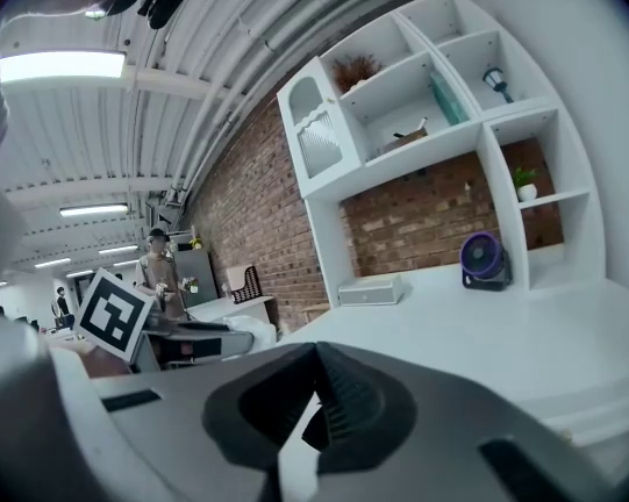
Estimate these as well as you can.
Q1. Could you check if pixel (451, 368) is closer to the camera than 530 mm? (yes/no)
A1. yes

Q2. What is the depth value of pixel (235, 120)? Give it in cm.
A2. Maybe 151 cm.

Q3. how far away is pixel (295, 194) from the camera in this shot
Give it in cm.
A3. I'd say 121 cm.

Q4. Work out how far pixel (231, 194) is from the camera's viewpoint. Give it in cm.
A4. 179 cm from the camera.

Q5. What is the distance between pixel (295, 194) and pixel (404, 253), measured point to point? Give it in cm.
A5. approx 82 cm

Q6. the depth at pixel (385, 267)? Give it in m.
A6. The camera is 0.88 m from pixel (385, 267).

